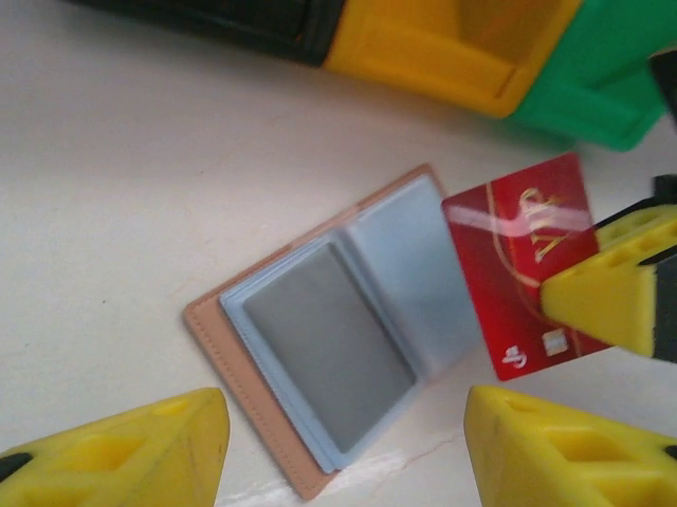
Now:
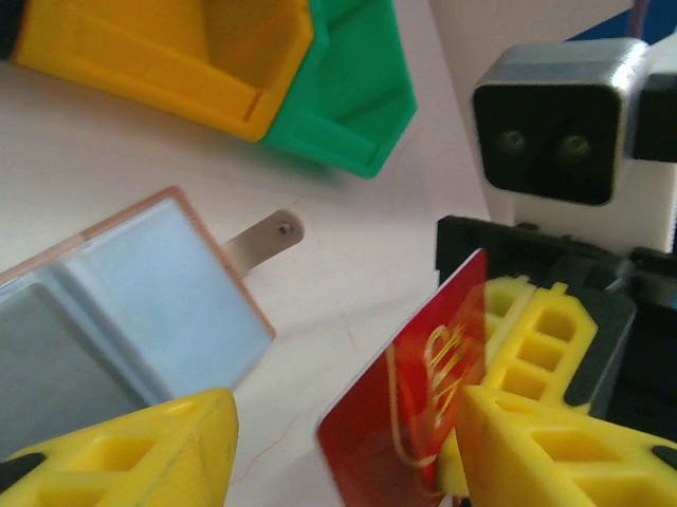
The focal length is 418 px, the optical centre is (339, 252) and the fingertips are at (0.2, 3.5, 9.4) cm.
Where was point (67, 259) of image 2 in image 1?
[348, 225]
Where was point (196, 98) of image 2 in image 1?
[454, 81]
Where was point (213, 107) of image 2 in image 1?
[468, 87]
